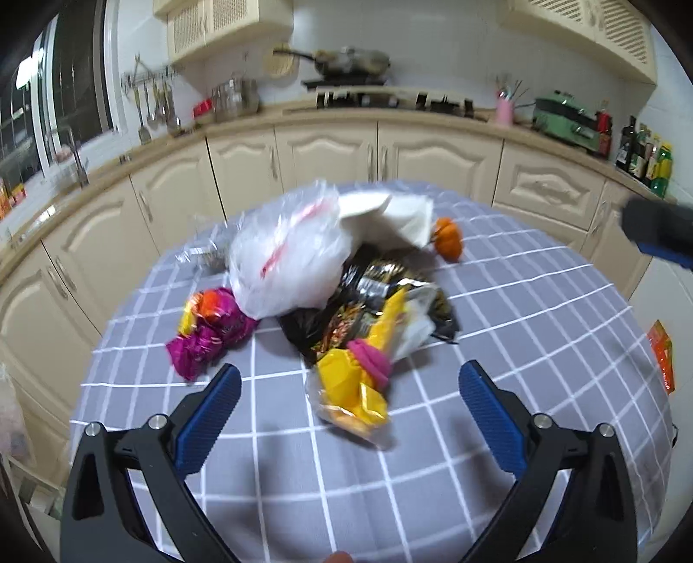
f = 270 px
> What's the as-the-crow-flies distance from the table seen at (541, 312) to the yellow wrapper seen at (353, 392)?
17.5 centimetres
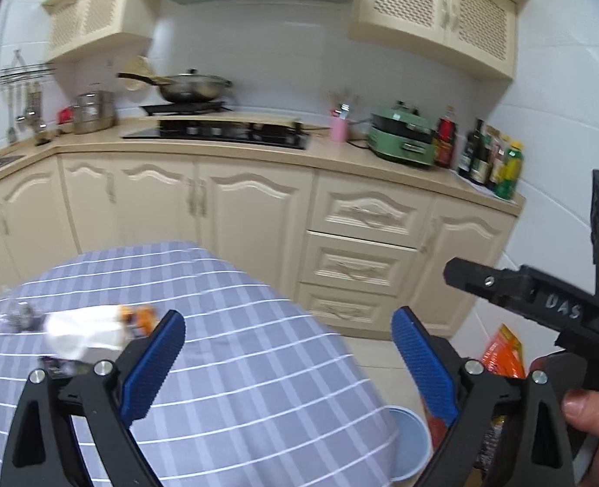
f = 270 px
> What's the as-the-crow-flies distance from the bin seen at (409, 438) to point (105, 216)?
148.3 centimetres
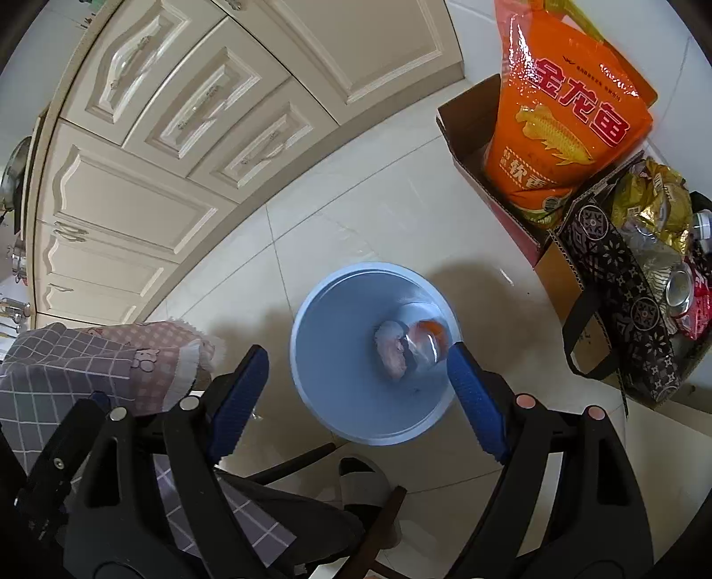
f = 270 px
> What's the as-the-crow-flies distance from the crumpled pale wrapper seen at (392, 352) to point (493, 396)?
48.7 centimetres
